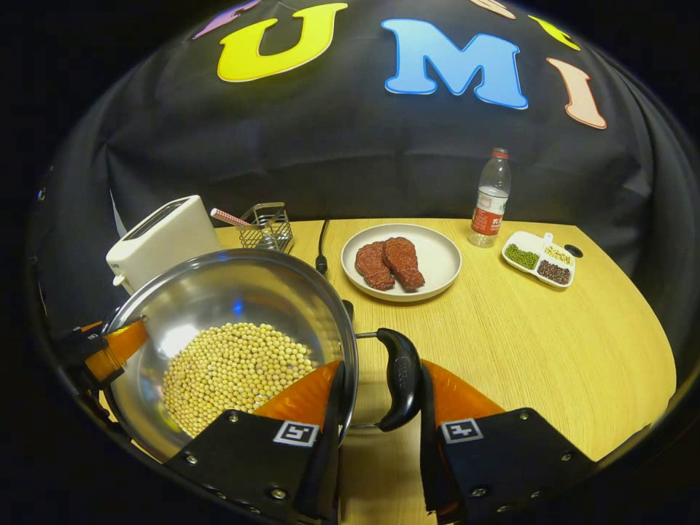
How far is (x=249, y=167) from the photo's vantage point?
0.494 meters

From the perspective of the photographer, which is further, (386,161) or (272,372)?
(386,161)

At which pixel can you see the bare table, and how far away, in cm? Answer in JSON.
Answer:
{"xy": [547, 342], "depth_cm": 22.3}

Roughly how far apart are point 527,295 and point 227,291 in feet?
1.442

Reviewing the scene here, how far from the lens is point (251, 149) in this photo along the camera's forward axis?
1.520 ft

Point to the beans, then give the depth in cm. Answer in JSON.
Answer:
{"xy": [234, 369], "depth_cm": 19.6}

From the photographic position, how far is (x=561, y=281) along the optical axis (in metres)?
0.290

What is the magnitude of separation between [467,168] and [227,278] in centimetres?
52.6

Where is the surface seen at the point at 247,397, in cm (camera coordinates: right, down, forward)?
(-10.1, 14.2, 17.0)

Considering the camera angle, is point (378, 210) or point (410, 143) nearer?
point (410, 143)

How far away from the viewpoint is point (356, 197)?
0.529 m

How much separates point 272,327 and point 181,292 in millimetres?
127

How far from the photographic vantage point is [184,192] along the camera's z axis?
51.7 centimetres

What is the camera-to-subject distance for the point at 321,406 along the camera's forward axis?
86mm

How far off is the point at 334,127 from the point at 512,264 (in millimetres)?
477

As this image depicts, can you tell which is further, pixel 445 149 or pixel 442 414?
pixel 445 149

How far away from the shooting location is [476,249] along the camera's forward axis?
0.421 meters

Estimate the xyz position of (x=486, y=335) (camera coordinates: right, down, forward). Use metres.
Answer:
(0.182, 0.112, 0.261)

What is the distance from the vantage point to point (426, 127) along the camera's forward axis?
0.406m

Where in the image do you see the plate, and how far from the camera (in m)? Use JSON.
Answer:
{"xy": [402, 263], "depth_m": 0.365}
